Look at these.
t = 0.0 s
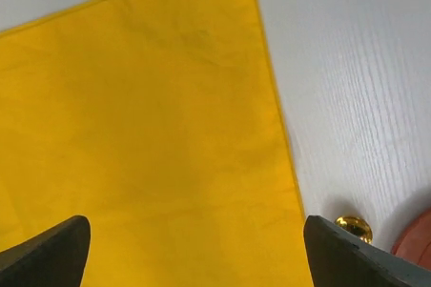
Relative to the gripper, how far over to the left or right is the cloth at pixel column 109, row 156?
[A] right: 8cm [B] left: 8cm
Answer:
B
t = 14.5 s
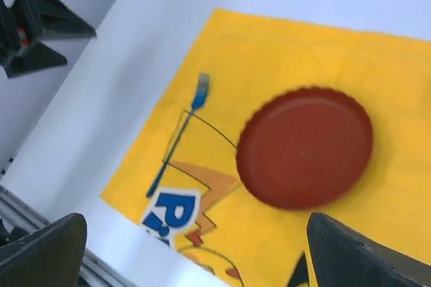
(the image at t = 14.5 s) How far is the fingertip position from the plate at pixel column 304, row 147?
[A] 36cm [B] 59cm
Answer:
A
